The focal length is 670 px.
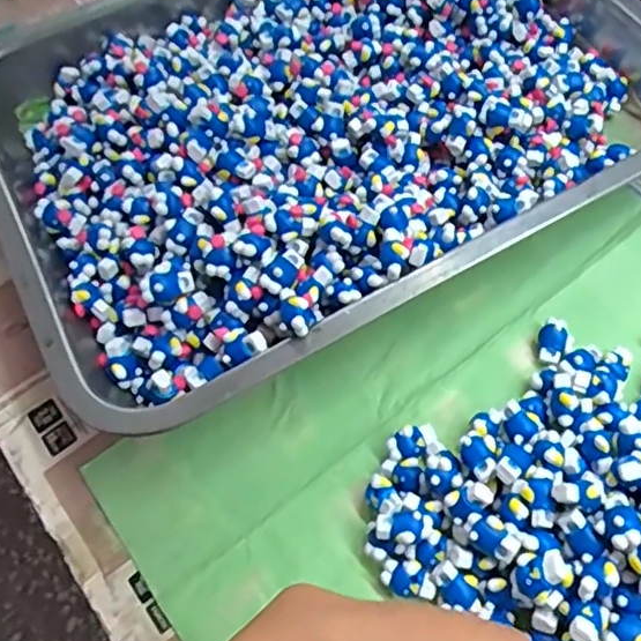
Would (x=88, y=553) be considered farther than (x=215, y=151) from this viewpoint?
No

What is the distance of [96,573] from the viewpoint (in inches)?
11.69

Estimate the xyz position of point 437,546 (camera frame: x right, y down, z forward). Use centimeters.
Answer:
(4.7, 9.0, 26.7)

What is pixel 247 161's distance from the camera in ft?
1.107

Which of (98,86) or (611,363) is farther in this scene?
(98,86)

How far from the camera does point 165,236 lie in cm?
32.1

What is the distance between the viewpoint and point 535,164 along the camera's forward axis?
0.332m

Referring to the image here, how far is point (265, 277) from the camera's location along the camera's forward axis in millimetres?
288

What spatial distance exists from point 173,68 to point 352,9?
11.2 centimetres

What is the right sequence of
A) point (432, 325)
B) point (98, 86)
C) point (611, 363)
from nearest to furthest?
point (611, 363) → point (432, 325) → point (98, 86)

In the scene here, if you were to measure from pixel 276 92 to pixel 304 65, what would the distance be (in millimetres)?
21

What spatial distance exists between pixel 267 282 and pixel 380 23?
19.6 cm

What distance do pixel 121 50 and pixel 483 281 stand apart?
0.799 ft

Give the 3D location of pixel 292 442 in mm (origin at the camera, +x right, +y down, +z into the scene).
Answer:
(-12, 55, 306)

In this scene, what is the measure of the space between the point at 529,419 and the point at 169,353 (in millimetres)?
160

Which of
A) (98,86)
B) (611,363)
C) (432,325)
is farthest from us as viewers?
(98,86)

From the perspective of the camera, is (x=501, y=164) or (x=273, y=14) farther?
(x=273, y=14)

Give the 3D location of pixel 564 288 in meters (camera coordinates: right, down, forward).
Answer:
(0.121, -0.016, 0.322)

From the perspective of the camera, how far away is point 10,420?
0.337 meters

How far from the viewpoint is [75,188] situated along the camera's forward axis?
1.156ft

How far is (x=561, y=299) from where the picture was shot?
0.320 meters

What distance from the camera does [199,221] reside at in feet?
1.044

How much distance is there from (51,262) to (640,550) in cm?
29.0
